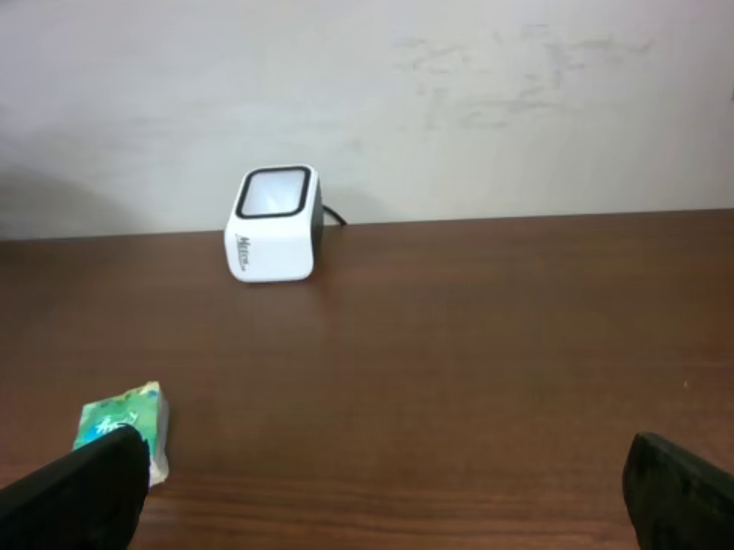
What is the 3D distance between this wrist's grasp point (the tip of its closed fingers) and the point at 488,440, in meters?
0.24

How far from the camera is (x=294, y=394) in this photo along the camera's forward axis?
0.37 m

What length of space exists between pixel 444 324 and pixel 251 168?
0.33 meters

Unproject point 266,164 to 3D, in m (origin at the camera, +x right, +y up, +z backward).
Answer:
(-0.121, 0.135, -0.608)

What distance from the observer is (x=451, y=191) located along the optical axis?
0.60 m

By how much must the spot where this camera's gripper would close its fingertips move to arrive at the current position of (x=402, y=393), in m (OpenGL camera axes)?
(0.023, -0.051, -0.263)

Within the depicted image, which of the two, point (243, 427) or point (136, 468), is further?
point (243, 427)

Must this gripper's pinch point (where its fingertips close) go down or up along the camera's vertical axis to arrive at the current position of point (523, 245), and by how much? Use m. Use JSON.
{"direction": "up", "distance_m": 0.067}

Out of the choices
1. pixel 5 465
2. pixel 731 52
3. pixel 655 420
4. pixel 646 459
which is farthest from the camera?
pixel 731 52

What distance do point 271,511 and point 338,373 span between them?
0.395 feet

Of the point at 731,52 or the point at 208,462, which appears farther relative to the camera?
the point at 731,52

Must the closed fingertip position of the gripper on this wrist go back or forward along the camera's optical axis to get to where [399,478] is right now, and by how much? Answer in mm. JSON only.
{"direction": "forward", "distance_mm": 199}

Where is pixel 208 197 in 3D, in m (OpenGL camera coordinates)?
(-0.202, 0.099, -0.642)

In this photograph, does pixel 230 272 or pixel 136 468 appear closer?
pixel 136 468

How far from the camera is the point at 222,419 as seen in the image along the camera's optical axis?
355mm

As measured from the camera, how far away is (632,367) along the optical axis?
354mm

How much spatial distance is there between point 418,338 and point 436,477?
0.14 metres

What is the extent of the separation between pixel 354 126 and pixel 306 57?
0.09 meters

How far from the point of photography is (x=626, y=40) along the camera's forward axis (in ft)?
1.61

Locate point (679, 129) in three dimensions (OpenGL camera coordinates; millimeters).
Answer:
(344, 161, -529)

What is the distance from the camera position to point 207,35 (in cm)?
54.0

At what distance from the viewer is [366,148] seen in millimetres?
584

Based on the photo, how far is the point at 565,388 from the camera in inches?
13.51

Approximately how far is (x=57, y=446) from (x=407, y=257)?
0.35 m

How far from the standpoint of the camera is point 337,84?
21.63 inches

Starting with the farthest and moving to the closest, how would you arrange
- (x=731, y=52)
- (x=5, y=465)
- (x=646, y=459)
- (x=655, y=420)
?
(x=731, y=52)
(x=5, y=465)
(x=655, y=420)
(x=646, y=459)

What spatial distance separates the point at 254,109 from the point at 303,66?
77mm
